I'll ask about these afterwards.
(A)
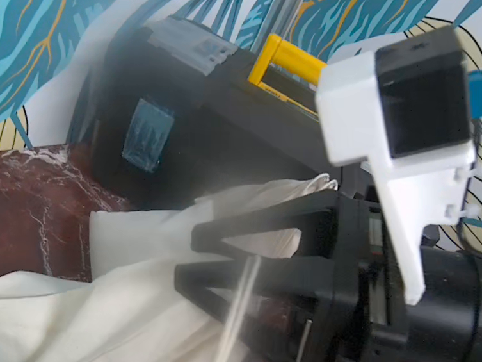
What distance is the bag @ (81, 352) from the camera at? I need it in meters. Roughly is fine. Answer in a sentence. The camera is separated from the bag @ (81, 352) by 0.24 m.
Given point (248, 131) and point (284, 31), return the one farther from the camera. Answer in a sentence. Between point (248, 131) and point (284, 31), the one lying at greater depth is point (284, 31).
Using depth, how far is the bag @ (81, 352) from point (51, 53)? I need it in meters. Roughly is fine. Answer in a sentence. The distance separating the bag @ (81, 352) and point (51, 53) is roughly 0.41 m.
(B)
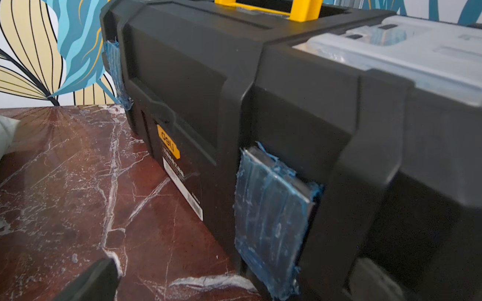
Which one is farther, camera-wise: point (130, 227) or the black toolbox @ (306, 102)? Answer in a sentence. For point (130, 227) versus the black toolbox @ (306, 102), the deeper object is point (130, 227).
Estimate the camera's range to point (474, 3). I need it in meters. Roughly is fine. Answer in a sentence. Point (474, 3) lies at roughly 0.25 m from the camera.
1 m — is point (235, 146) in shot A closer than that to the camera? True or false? True.
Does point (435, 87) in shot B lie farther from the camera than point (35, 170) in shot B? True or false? False.
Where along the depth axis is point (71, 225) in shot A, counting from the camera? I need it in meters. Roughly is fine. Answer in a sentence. The camera is separated from point (71, 225) in shot A by 0.49 m.
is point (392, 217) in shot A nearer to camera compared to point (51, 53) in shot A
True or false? True.
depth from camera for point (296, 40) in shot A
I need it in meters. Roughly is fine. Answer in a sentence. In camera coordinates, point (296, 40) in shot A has a depth of 0.81 m.
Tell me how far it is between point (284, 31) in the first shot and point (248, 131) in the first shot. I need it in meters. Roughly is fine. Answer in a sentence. Measured in 3D, the distance from point (284, 31) in the first shot to point (248, 131) in the first shot is 0.39 m.
